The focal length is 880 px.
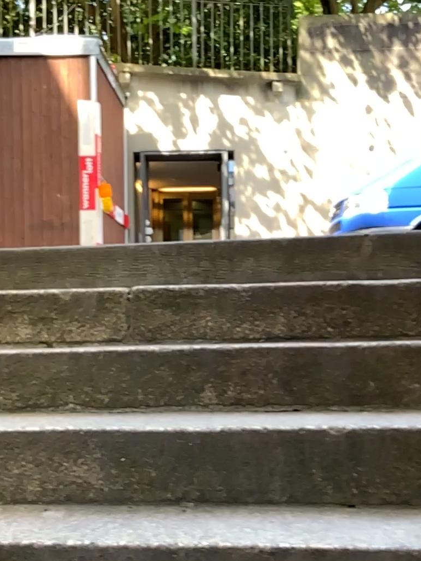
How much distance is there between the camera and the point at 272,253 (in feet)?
9.34

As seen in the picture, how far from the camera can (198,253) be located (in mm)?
2848

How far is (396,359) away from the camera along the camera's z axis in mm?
2155

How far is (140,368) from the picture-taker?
7.50 ft

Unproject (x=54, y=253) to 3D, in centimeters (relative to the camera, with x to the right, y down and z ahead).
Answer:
(-51, -9, 288)

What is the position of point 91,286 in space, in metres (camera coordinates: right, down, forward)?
(-0.36, 0.02, 2.69)

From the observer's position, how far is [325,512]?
5.75ft

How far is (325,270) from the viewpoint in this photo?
274cm

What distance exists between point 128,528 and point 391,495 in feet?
1.78

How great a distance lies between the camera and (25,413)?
218cm

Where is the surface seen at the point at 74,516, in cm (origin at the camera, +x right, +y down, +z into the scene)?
(-28, 48, 178)

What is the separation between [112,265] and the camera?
281cm

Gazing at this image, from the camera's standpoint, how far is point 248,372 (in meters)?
2.22
